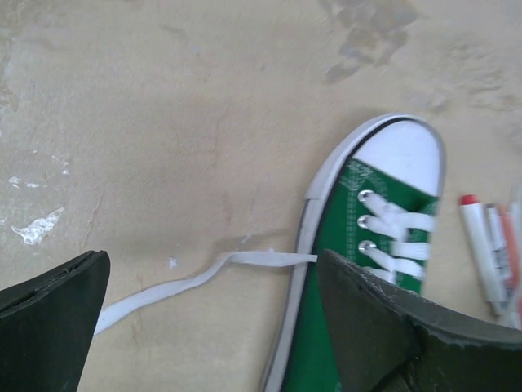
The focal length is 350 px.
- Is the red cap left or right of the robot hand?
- right
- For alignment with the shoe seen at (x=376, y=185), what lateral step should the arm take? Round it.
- 11 centimetres to the right
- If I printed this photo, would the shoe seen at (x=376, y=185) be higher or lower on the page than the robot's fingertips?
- higher
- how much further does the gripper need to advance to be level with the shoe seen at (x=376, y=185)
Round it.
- approx. 8 centimetres
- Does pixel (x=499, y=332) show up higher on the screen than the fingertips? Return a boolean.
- false
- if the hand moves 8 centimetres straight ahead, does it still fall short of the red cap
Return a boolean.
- true
